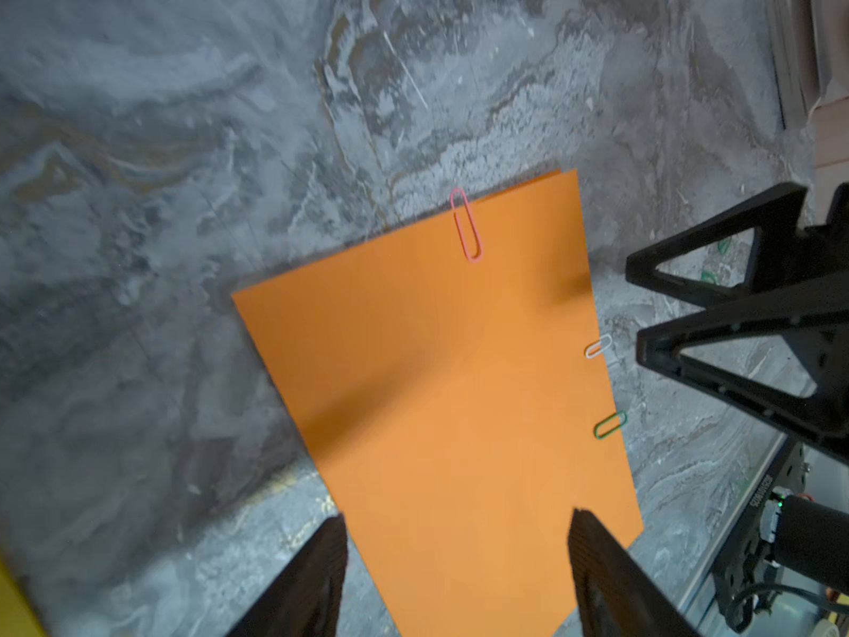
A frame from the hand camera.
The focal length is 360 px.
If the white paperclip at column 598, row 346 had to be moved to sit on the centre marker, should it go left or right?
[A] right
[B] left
[B]

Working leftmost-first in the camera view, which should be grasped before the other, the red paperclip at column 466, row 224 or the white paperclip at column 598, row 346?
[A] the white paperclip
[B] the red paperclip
[B]

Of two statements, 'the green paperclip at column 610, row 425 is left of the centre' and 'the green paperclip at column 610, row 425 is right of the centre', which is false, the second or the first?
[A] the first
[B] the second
[A]

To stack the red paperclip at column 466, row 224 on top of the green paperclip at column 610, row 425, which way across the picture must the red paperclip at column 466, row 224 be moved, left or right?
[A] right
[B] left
[A]

